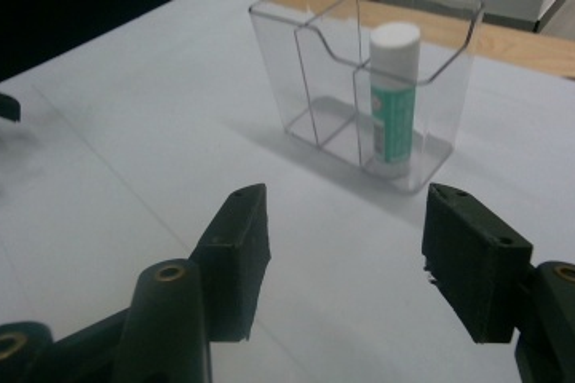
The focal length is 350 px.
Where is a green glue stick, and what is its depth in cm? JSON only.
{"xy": [395, 35], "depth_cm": 17.5}
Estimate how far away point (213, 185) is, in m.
0.27
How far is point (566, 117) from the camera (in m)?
0.26
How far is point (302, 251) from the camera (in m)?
0.22
